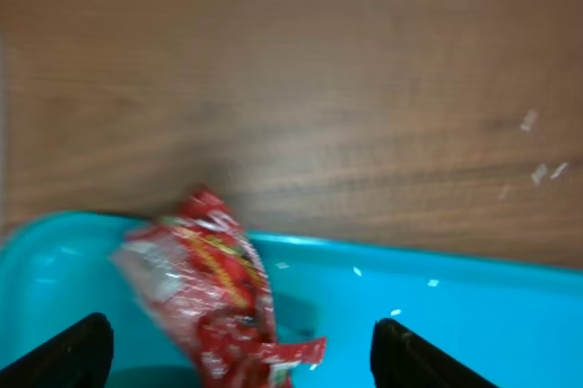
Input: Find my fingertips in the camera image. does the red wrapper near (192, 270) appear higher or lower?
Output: higher
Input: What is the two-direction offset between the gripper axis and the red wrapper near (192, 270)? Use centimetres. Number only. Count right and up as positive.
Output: (-2.5, -3.9)
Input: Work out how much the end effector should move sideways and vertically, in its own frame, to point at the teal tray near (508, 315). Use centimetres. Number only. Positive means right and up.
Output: (+15.8, -8.2)
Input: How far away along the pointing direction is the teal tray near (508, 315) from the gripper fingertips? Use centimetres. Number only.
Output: 9.4
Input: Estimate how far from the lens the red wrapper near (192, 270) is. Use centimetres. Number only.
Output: 18.5
